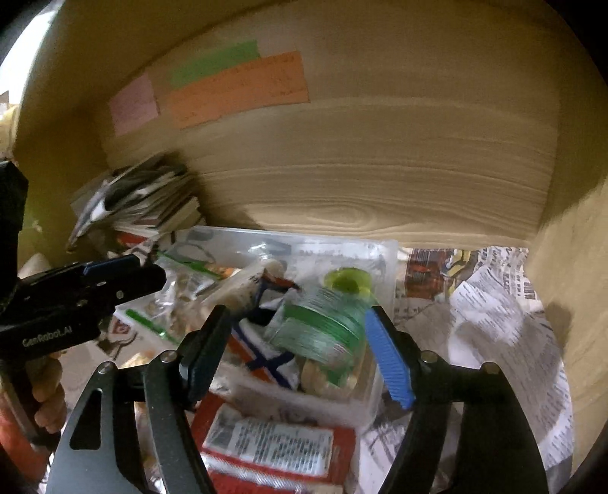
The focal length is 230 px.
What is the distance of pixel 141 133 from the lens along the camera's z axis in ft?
0.98

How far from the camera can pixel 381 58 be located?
0.16 m

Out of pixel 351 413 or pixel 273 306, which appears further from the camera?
pixel 273 306

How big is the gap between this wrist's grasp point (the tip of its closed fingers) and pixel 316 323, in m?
0.02

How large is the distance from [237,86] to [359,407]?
322 millimetres

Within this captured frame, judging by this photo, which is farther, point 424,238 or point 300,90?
point 424,238

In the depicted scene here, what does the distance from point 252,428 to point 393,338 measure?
117mm

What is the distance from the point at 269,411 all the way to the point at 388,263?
16.3 cm

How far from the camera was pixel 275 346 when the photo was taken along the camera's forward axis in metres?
0.15

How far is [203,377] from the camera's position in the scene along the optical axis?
7.1 centimetres

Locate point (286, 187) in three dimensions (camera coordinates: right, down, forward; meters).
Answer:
(-0.016, -0.084, 0.298)

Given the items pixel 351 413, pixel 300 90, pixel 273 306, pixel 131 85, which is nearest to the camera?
pixel 351 413

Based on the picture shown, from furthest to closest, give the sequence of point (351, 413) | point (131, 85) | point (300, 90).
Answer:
point (131, 85), point (300, 90), point (351, 413)

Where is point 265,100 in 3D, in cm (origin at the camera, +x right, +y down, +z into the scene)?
(-3.8, -17.5, 22.8)

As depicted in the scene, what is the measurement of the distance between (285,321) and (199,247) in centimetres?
20.6

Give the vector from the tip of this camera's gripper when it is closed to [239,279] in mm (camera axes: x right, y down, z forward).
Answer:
(-54, -12, 76)

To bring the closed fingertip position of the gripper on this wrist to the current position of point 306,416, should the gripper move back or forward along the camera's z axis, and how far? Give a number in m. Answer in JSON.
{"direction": "forward", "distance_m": 0.029}

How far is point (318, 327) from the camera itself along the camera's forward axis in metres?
0.14

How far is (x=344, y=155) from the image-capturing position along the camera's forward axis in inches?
9.75

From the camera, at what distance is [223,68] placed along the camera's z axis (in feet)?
0.68

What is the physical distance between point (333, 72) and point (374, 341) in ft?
0.79

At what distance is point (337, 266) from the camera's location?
11.92 inches

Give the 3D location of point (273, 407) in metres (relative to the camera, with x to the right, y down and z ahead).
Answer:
(-0.022, 0.131, 0.167)

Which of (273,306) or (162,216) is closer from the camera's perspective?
(273,306)

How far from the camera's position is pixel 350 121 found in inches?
8.58

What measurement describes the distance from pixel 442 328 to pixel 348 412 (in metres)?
0.16

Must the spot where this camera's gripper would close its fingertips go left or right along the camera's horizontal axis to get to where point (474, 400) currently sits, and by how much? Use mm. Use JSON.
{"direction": "right", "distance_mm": 59}
